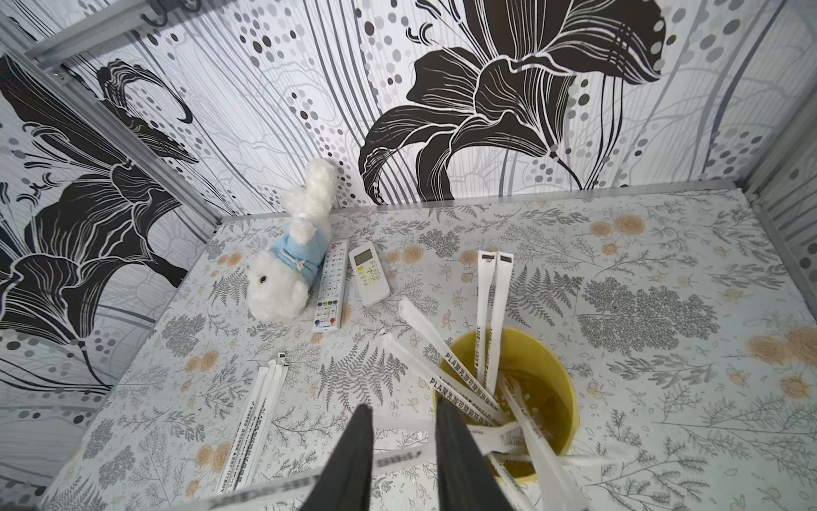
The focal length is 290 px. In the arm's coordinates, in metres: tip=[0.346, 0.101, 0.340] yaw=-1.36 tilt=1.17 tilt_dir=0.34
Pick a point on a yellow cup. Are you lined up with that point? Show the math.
Yellow cup: pixel (526, 355)
Going straight down, the gripper lands at: (485, 482)
Offset right in the image ~ 0.065 m
Offset up in the image ~ 0.087 m
Image right, in the arm's axes = (cos(yaw), sin(yaw)) = (cos(-1.36), sin(-1.36)) = (0.209, -0.978)
Image up, in the arm's axes = (-sin(yaw), cos(yaw)) = (0.978, 0.209)
Move = offset right * image right + offset up * image up = 0.065 * (0.209, -0.978) + 0.087 * (0.978, 0.209) = (0.099, -0.045) m
Target = tip + move = (0.346, 0.101) + (0.099, -0.045) = (0.445, 0.056) m
Distance to move = sqrt(0.099**2 + (-0.045)**2) = 0.109 m
Lined up (within 0.02 m)? 0.109 >= 0.02, so no
